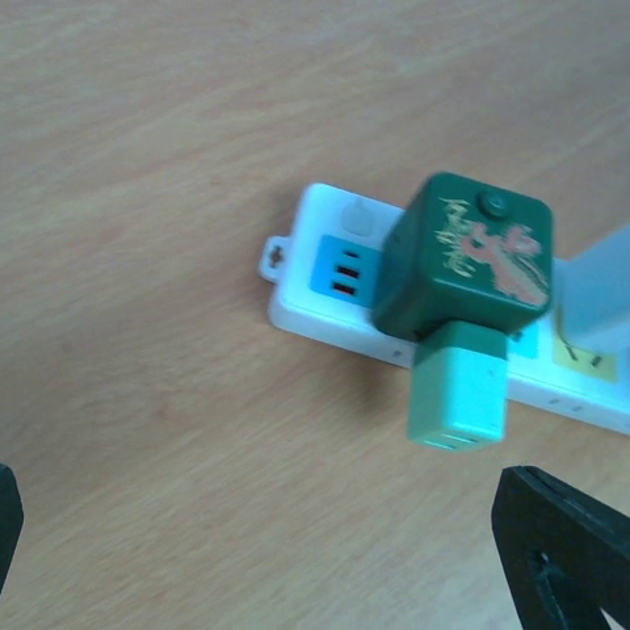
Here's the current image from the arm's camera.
A puck slides from the lighter green plug horizontally toward the left border of the image. Will it go over the image's central vertical line? -> Yes.
If a scanner read this picture from top to bottom, which of the lighter green plug or the dark green cube seen at (467, 257) would get scanned last? -> The lighter green plug.
To hide the lighter green plug, which half of the photo should you cover, the right or left? -> Right.
Gust hitting the dark green cube seen at (467, 257) on its centre-facing side: would it move left or right in the photo? -> Right.
